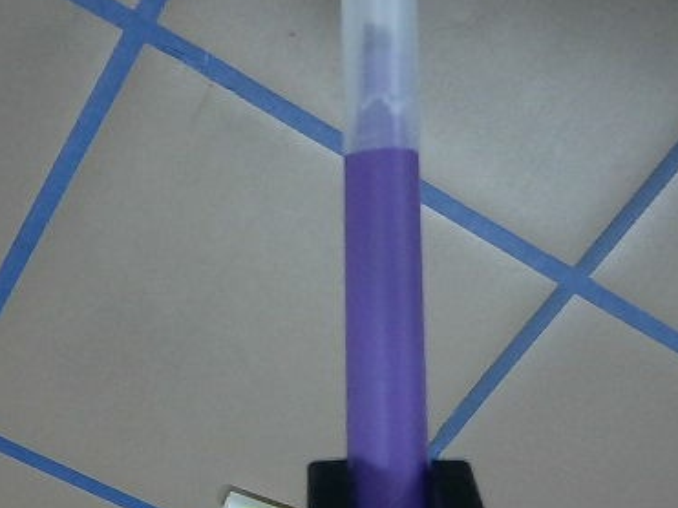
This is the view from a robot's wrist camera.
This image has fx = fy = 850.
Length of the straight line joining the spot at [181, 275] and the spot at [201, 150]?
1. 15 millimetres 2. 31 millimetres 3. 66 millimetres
3. 66 millimetres
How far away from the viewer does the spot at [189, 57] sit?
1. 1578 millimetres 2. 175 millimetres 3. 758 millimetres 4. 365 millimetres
4. 365 millimetres
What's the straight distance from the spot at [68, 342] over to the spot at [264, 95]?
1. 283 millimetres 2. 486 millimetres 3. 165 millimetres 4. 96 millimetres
3. 165 millimetres
